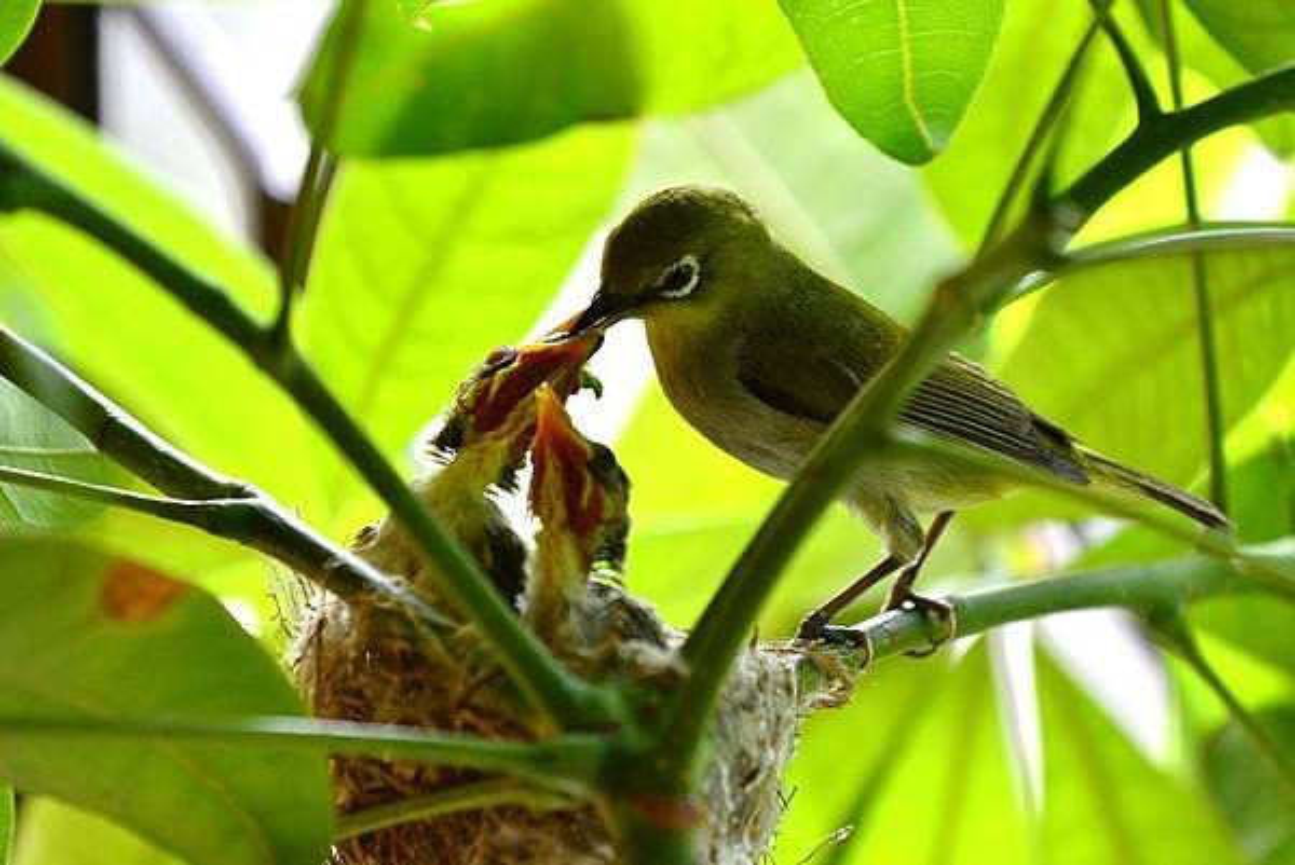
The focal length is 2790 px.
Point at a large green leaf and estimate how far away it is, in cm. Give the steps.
Location: (447, 266)
Opposite edges: (326, 374), (624, 128)
Size in the image = √((624 - 326)² + (374 - 128)²) = 386 px
Real size ≈ 6.3 cm
Depth = focal length · real size / size in the image = 2790 · 6.3 / 386 = 45.5 cm
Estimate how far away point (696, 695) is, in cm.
29.9
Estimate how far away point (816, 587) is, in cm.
48.2
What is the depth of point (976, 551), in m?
0.53
